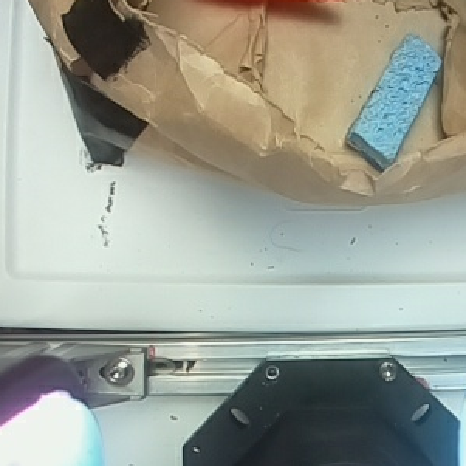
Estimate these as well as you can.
At what distance from the camera does the white lid appear? Tell me briefly. Approximately 27.8 cm.
Do you know how wide the blue sponge is? Tell me briefly. About 2.6 cm across.
real length of the blue sponge? Tell me briefly. Approximately 6.7 cm.
